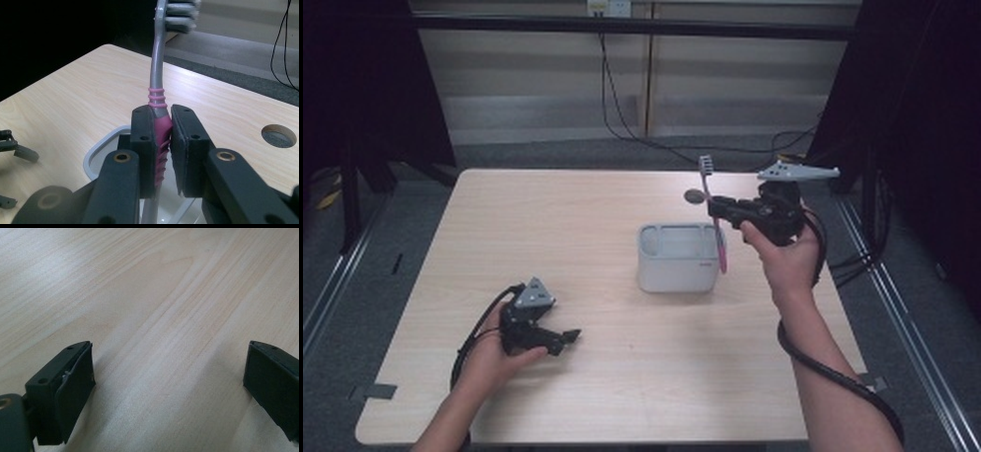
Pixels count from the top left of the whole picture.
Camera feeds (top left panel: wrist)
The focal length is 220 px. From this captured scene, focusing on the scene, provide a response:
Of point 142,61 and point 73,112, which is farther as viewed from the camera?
point 142,61

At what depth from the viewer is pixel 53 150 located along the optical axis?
0.392m

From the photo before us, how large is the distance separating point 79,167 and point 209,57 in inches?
65.01

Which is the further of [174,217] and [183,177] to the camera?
[174,217]

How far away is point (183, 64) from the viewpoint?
6.150 feet

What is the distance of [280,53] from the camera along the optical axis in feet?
4.556

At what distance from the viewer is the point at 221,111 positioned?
407 mm

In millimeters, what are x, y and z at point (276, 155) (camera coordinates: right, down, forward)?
(190, 65, 326)

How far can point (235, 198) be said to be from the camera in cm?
5.3

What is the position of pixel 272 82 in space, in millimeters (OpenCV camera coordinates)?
(858, -207, 1517)

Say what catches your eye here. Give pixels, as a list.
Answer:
- grey-and-pink plastic toothbrush (157, 91)

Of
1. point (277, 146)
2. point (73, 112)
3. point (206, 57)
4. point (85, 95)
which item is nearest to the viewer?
point (277, 146)

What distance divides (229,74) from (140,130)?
1.715 m

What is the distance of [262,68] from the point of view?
154.1cm

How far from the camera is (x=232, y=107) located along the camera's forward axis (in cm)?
41.2

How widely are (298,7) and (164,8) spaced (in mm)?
1396

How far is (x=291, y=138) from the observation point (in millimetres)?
353

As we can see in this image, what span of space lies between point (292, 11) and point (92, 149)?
4.527ft
